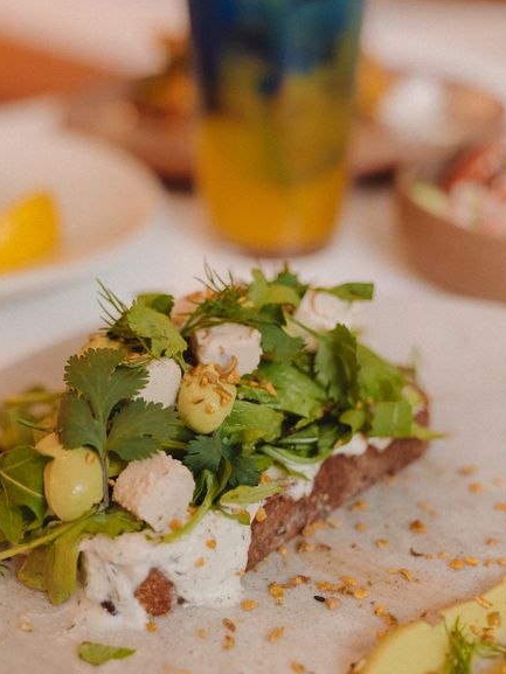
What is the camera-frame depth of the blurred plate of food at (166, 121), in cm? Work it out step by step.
Edges: (71, 99), (498, 135)
Physical size parallel to the image plane ≈ 22.7 cm
Size in pixels = √((498 - 71)² + (135 - 99)²) = 429 px
Focal length ≈ 1300 px
Distance from the camera = focal length × physical size / size in pixels = 1300 × 22.7 / 429 = 68.8 cm
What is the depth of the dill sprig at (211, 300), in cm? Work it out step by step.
Edges: (186, 297), (248, 297)
Physical size parallel to the image plane ≈ 1.9 cm
Size in pixels = 248 - 186 = 62 px
Distance from the camera = focal length × physical size / size in pixels = 1300 × 1.9 / 62 = 39.8 cm
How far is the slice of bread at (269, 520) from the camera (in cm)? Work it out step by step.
Edges: (145, 611), (415, 439)
Physical size parallel to the image plane ≈ 9.7 cm
Size in pixels = √((415 - 145)² + (611 - 439)²) = 320 px
Distance from the camera = focal length × physical size / size in pixels = 1300 × 9.7 / 320 = 39.4 cm
